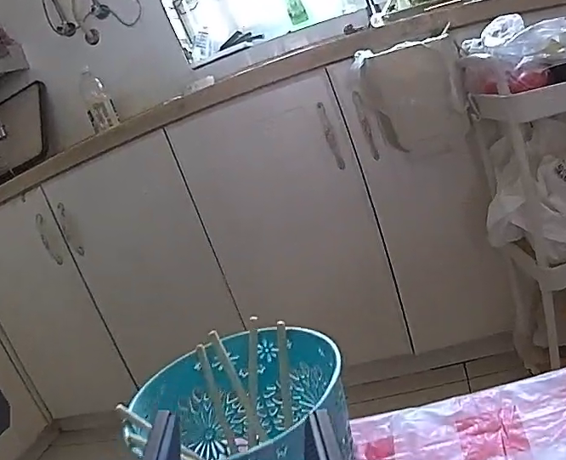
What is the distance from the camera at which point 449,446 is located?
0.39m

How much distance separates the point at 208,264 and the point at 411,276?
0.46 m

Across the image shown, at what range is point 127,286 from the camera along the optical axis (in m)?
1.26

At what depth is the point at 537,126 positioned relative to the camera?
2.531ft

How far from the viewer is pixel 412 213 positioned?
107.1cm

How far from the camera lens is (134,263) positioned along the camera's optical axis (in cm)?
123.4

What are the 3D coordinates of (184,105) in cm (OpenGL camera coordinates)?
(-20.6, 27.0, -109.2)

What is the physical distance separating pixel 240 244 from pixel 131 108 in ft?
2.52

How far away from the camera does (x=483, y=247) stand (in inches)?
41.78

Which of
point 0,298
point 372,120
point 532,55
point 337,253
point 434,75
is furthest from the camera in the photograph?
point 0,298

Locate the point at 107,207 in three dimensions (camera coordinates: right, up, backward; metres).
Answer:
(-0.415, 0.061, -1.199)

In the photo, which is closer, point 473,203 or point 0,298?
point 473,203

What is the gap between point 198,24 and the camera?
1.62 m

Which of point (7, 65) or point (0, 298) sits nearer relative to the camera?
point (0, 298)

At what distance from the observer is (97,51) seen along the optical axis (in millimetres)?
1620

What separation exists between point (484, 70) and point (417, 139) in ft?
0.63

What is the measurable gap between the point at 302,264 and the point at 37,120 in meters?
1.11

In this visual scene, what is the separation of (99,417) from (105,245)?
0.57 meters

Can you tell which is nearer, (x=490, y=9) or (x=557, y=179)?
(x=557, y=179)

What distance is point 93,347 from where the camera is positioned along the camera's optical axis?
1342 mm

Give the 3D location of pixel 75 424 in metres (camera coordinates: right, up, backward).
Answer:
(-0.648, -0.598, -1.458)

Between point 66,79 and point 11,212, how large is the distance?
63.0 centimetres

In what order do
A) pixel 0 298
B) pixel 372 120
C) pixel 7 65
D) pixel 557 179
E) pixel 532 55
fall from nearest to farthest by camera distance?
pixel 532 55 < pixel 557 179 < pixel 372 120 < pixel 0 298 < pixel 7 65
